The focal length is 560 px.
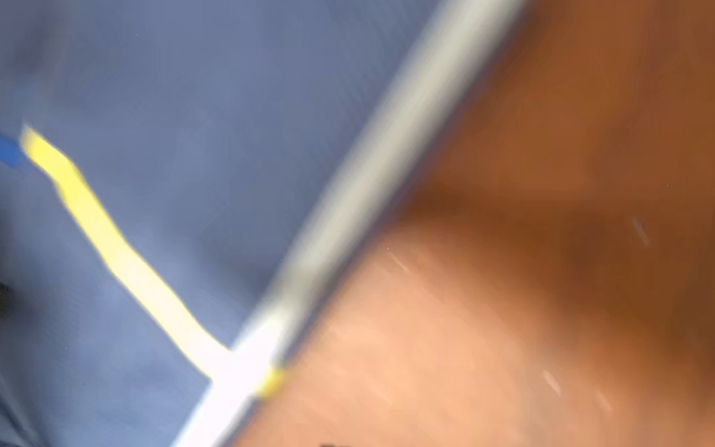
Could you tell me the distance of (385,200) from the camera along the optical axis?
0.135m

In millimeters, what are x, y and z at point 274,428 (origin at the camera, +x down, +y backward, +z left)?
(53, -163, 25)

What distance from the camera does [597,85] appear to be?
0.418ft

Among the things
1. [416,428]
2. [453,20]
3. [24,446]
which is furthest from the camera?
[24,446]

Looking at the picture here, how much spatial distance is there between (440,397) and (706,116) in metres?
0.075

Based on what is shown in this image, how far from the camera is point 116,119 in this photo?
140 mm

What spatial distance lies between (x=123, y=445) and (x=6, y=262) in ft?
0.230

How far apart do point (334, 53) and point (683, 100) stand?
0.063 meters

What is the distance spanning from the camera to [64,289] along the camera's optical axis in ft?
0.536

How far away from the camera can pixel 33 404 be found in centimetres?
18.0

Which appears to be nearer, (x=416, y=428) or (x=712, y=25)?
(x=712, y=25)

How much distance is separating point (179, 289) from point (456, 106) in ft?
0.266

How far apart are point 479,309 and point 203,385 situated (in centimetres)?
7.4

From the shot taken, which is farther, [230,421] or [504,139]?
[230,421]

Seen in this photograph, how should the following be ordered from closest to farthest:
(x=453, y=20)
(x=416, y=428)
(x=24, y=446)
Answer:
1. (x=453, y=20)
2. (x=416, y=428)
3. (x=24, y=446)

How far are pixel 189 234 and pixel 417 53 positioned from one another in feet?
0.225

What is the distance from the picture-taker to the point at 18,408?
183 millimetres

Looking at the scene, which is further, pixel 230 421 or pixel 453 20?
pixel 230 421

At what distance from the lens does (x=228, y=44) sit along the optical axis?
128mm

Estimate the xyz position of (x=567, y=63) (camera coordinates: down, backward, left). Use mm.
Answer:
(-30, -128, -39)

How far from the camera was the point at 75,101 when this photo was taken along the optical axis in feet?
0.472

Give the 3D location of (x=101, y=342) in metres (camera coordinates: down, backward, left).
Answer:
(0.035, -0.163, 0.078)

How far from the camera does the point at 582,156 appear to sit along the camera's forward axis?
0.131 m
